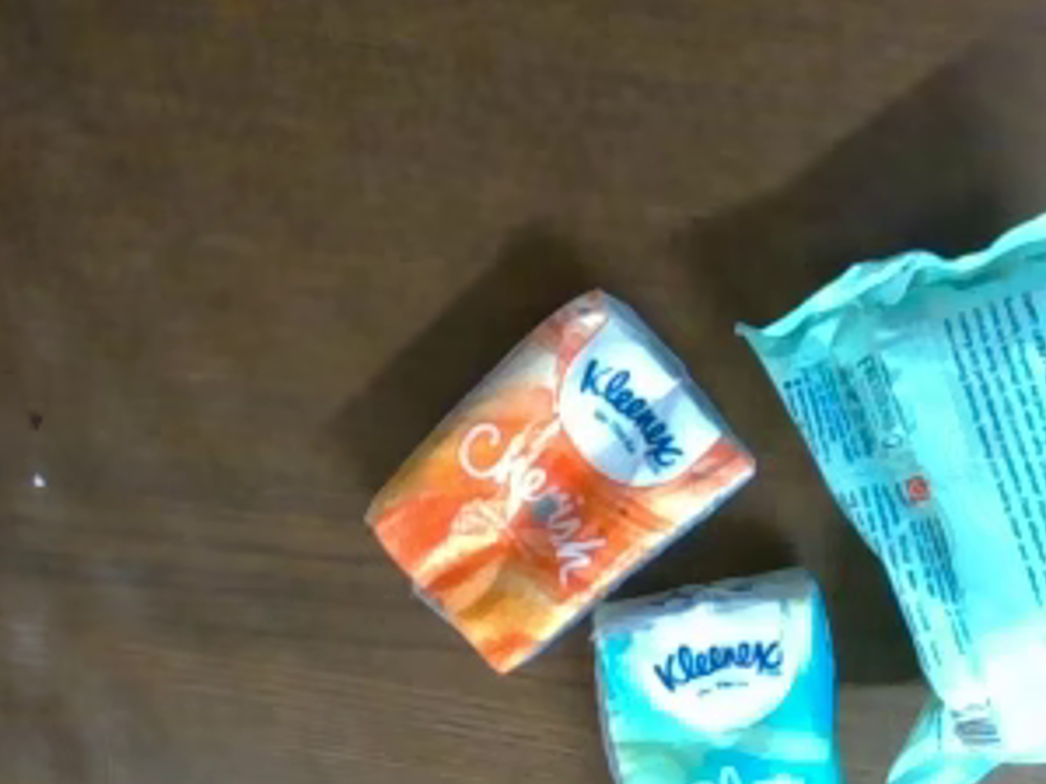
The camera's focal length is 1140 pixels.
Q: If you were aiming the camera, would you swing it left or right to put the teal Kleenex pack seen at (715, 656) dead centre?
A: Right
Q: Suppose the wrist-camera picture is spun 180 degrees. Of the teal Kleenex pack seen at (715, 656) or the orange Kleenex pack seen at (582, 456), which ends up closer to the image's bottom?
A: The orange Kleenex pack
